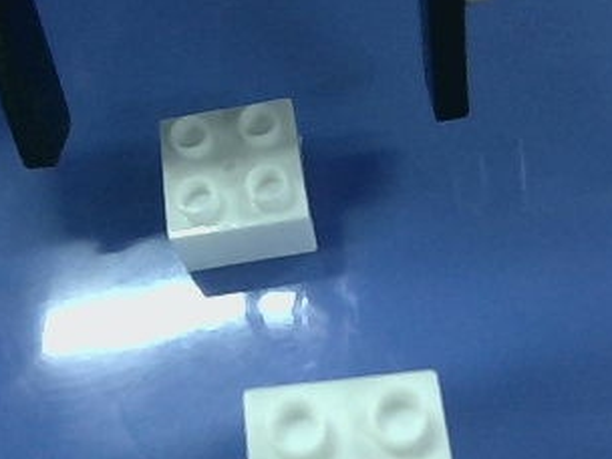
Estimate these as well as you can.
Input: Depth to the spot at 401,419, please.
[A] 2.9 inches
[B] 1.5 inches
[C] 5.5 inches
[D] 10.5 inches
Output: [C]
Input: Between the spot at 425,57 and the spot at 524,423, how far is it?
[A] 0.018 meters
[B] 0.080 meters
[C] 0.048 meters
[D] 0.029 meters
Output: [B]
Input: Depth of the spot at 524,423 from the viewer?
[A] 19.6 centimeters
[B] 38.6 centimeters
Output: [A]
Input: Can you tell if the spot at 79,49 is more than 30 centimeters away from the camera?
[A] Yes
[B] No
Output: [B]
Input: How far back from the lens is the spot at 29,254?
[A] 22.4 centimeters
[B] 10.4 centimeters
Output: [A]
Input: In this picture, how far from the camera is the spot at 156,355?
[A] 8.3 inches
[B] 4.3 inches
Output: [A]
